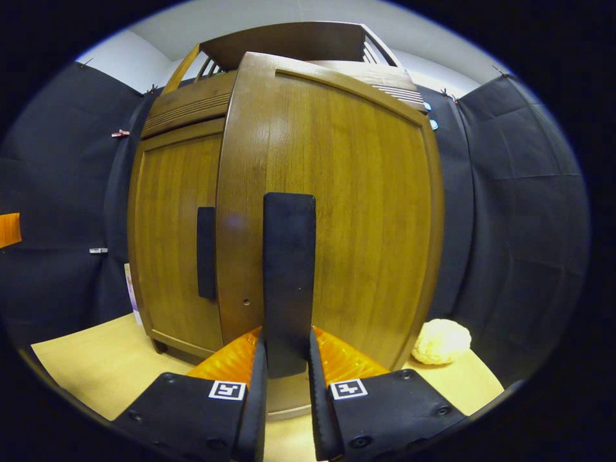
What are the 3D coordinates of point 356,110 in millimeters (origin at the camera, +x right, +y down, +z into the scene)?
(56, -146, 181)

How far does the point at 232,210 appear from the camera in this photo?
0.435 ft

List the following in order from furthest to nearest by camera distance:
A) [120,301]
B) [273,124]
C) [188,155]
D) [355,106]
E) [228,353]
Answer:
[120,301], [188,155], [355,106], [273,124], [228,353]

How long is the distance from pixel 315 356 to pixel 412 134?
27.9 cm

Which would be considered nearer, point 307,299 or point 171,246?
point 307,299

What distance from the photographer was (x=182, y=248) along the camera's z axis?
284mm

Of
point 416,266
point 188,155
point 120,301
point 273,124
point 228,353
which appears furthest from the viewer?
point 120,301

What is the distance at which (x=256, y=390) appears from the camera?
0.06 meters

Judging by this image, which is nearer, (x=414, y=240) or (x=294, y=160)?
(x=294, y=160)

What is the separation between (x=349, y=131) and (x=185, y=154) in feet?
0.87

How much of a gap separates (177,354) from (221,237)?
18.67 inches

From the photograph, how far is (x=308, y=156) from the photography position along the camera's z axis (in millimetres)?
163

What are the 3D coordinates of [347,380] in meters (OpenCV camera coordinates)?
(0.021, 0.077, 0.069)

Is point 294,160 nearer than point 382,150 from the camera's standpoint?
Yes

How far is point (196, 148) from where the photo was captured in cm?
27.3

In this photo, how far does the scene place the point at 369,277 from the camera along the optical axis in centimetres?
19.8

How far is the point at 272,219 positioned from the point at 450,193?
88.8 centimetres

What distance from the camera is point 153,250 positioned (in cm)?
29.0

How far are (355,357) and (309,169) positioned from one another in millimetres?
157

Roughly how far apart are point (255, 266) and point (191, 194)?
220 mm

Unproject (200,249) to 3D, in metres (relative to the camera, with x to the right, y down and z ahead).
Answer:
(-0.141, 0.028, 0.242)

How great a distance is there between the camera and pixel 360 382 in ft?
0.20

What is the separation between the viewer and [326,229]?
175 millimetres
